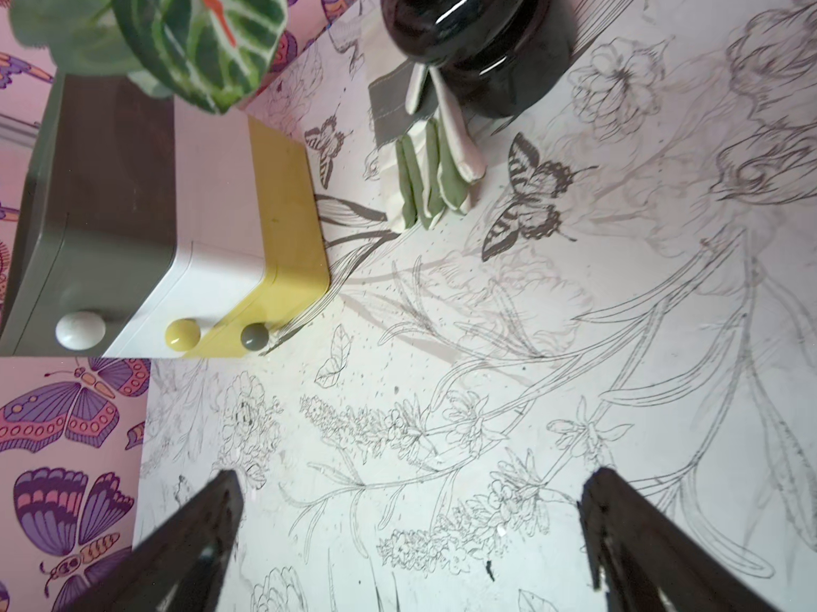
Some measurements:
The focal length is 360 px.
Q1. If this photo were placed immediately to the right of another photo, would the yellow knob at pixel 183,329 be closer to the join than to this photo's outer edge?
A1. yes

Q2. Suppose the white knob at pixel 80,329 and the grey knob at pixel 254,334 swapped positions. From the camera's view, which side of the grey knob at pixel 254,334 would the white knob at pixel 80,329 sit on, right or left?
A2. right

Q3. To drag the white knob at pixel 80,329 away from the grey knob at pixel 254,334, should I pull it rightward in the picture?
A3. no

